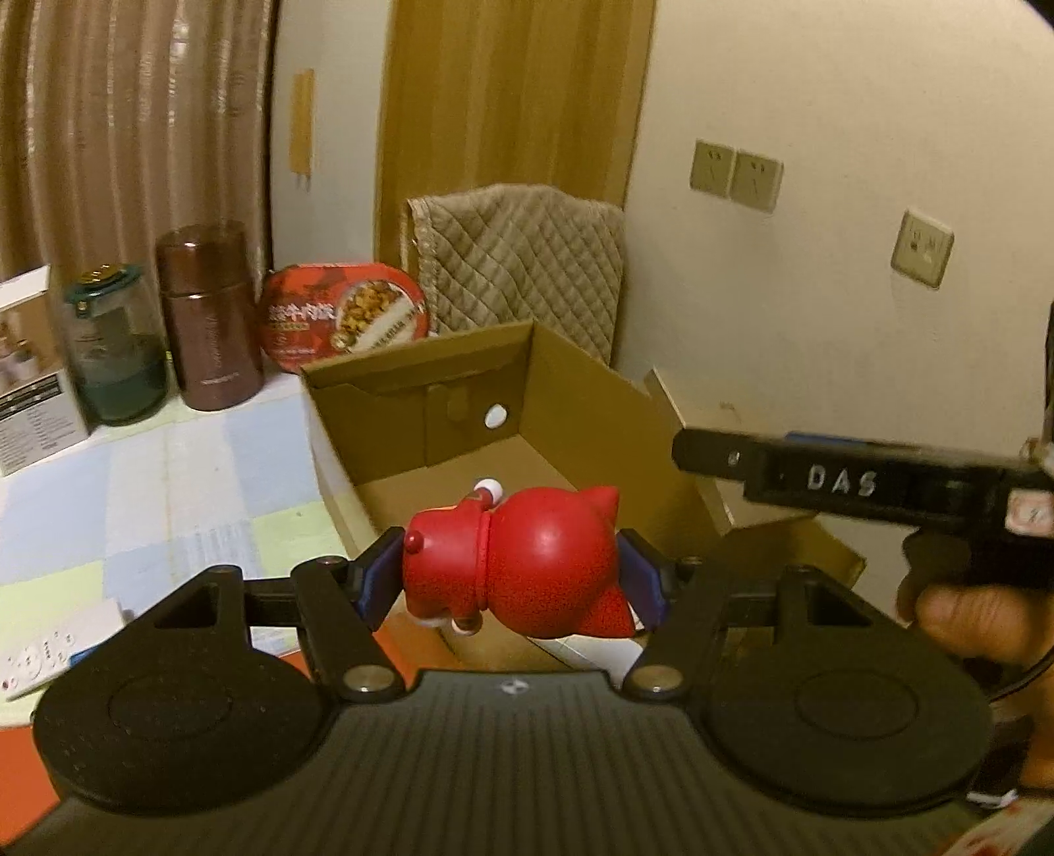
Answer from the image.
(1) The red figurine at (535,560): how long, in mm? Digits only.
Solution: 59
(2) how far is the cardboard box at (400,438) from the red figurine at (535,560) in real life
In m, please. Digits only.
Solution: 0.309
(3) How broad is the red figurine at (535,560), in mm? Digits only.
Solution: 40
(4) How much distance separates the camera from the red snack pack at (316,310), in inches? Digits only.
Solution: 20.9
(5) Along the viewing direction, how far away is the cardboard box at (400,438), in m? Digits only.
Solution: 0.413
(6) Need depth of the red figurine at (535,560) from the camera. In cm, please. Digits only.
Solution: 12.2
